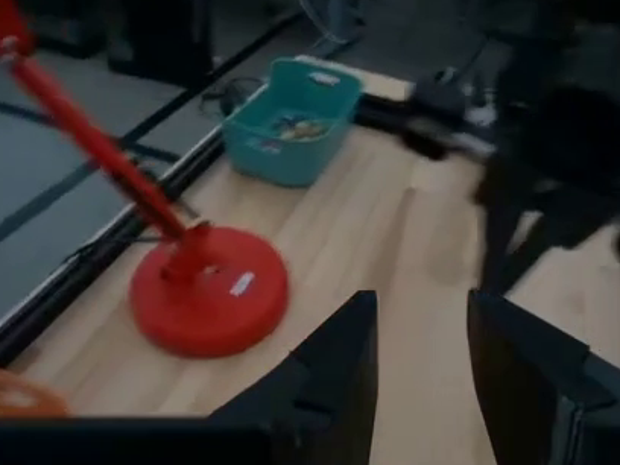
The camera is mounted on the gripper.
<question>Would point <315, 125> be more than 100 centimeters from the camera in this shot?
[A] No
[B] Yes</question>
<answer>[A]</answer>
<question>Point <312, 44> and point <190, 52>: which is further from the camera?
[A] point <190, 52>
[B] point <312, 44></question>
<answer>[B]</answer>
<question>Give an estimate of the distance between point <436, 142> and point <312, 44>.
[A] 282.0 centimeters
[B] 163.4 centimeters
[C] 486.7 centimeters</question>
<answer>[A]</answer>
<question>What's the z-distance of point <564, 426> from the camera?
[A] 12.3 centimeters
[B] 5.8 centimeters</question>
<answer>[B]</answer>
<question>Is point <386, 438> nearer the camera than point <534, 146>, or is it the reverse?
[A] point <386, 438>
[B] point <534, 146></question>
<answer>[B]</answer>
